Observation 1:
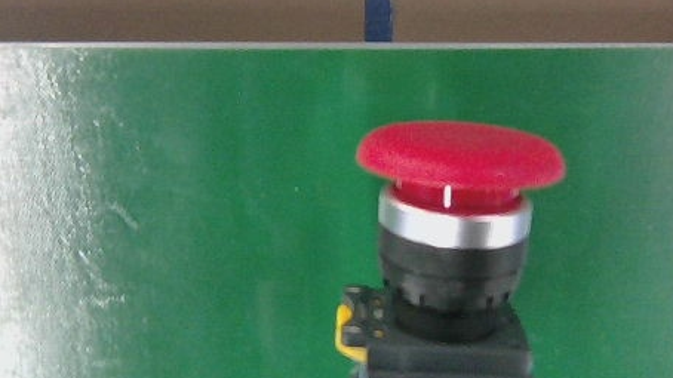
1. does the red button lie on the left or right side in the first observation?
Right
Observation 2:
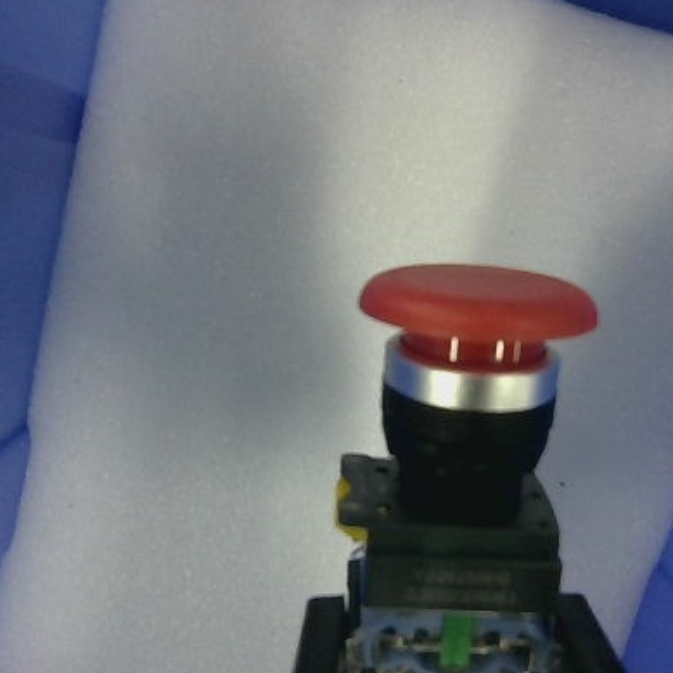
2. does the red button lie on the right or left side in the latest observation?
Right
